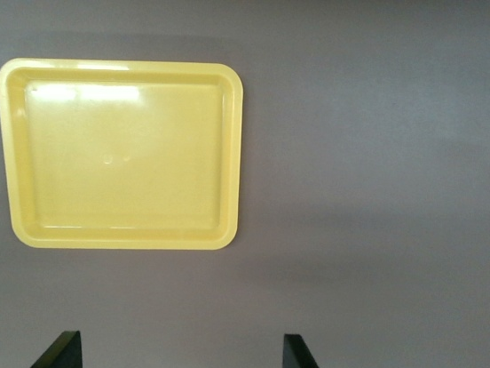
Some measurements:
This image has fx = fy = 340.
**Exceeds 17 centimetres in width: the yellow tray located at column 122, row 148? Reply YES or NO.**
YES

